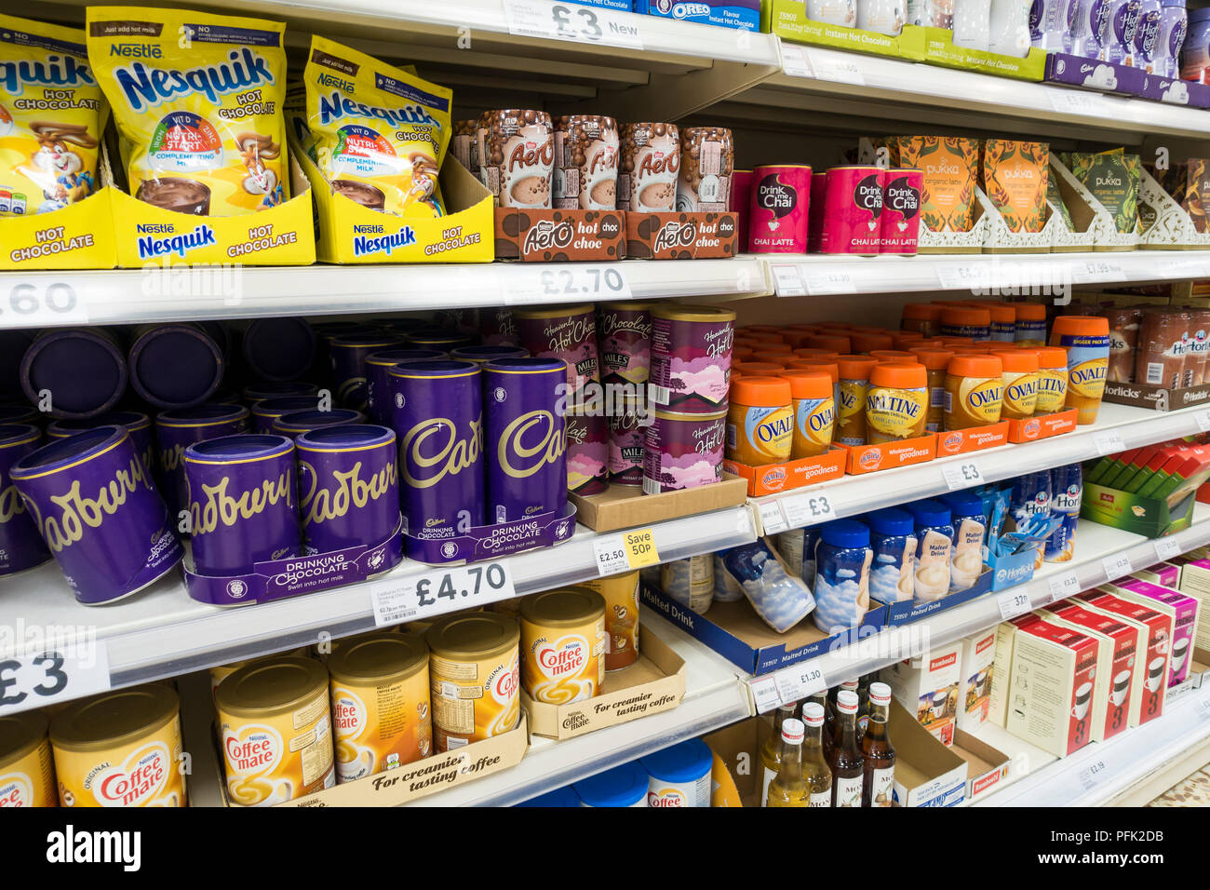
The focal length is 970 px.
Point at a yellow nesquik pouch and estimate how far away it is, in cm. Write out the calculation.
Position in the image: (376, 129)
Endpoints: (314, 36), (436, 216)
Size in pixels = sqrt((436 - 314)^2 + (216 - 36)^2) = 217 px
Physical size: about 19.5 cm
Distance from the camera = focal length * physical size / size in pixels = 970 * 19.5 / 217 = 87.2 cm
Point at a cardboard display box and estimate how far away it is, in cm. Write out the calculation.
Position in the image: (654, 505)
Endpoints: (576, 514), (746, 492)
Size in pixels = sqrt((746 - 576)^2 + (514 - 492)^2) = 171 px
Physical size: about 17.7 cm
Distance from the camera = focal length * physical size / size in pixels = 970 * 17.7 / 171 = 100.4 cm
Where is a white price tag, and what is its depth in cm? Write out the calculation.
Position in the image: (440, 592)
Endpoints: (374, 607), (512, 576)
Size in pixels = sqrt((512 - 374)^2 + (607 - 576)^2) = 141 px
Physical size: about 12.6 cm
Distance from the camera = focal length * physical size / size in pixels = 970 * 12.6 / 141 = 86.7 cm
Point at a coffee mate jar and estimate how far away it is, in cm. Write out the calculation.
Position in the image: (276, 732)
Endpoints: (271, 805), (279, 657)
Size in pixels = sqrt((279 - 271)^2 + (805 - 657)^2) = 148 px
Physical size: about 12.8 cm
Distance from the camera = focal length * physical size / size in pixels = 970 * 12.8 / 148 = 83.9 cm
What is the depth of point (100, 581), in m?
0.776
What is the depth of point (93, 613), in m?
0.778
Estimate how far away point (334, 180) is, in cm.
84.9
